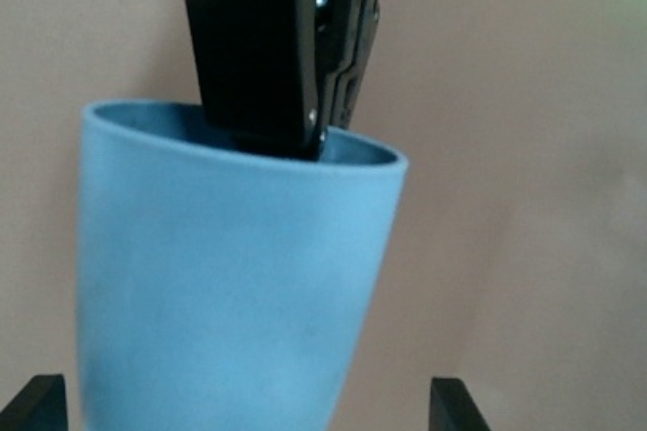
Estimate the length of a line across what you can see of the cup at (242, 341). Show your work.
Actual size ≈ 7.9 cm
Opposite edges: (78, 314), (349, 360)
Apparent size = sqrt((349 - 78)^2 + (360 - 314)^2) = 275 px
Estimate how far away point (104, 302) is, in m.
0.16
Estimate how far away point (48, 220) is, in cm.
47.9
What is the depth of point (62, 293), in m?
0.48
